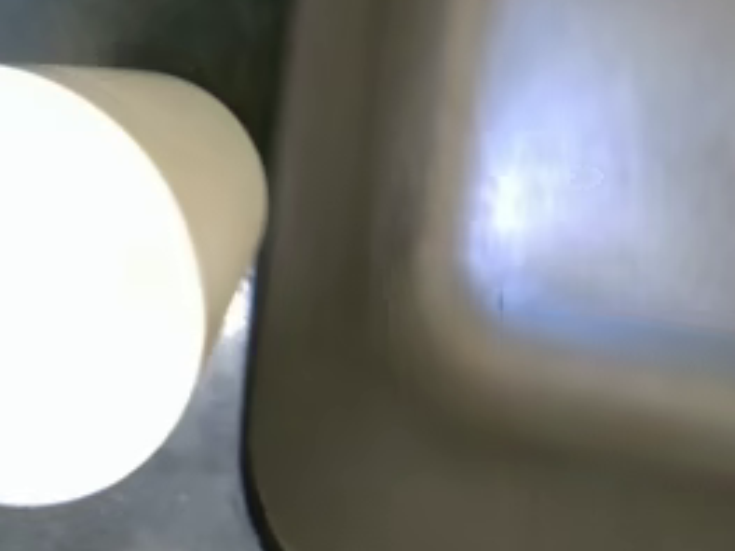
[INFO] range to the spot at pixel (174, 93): 0.181 m
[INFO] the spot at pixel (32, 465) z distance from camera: 0.141 m
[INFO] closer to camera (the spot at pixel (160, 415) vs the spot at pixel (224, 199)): the spot at pixel (160, 415)
